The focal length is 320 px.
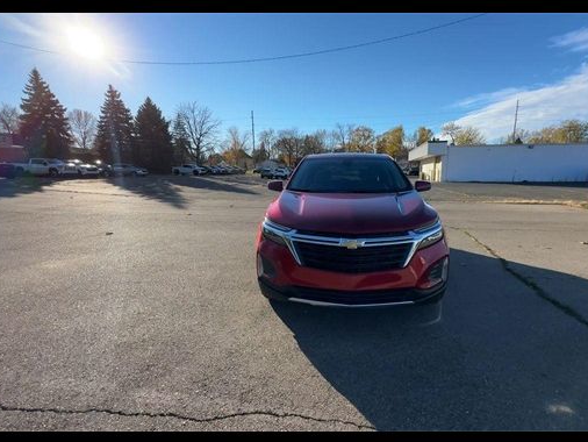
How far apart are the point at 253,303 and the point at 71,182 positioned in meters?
30.3

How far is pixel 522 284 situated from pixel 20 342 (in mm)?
5713

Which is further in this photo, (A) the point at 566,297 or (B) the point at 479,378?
(A) the point at 566,297

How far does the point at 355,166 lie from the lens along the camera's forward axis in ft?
15.0

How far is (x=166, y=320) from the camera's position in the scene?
11.3 ft

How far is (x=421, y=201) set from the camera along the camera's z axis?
3.60 meters

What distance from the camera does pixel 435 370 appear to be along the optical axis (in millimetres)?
2423

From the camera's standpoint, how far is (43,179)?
2841 centimetres

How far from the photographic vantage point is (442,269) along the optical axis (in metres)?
2.92

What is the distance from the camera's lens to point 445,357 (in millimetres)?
2580

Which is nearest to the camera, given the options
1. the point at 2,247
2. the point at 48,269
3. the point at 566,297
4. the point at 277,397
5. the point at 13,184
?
the point at 277,397

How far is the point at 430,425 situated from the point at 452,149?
132 ft

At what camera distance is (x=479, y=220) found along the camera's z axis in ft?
30.4

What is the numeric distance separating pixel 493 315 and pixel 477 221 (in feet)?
22.2

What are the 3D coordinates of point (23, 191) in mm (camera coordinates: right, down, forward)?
(-14199, -1565, 18077)

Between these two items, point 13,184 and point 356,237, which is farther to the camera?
point 13,184

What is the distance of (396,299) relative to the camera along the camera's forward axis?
8.93 feet

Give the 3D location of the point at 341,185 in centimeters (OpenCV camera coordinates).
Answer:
(63, -46, 413)

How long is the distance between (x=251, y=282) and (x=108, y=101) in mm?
54098

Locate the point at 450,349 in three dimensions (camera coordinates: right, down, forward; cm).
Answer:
(138, 113, 269)

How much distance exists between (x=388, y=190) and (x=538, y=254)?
3.81m

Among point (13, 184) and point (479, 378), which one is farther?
point (13, 184)

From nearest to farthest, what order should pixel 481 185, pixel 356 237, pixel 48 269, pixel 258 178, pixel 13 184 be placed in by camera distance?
pixel 356 237, pixel 48 269, pixel 13 184, pixel 481 185, pixel 258 178
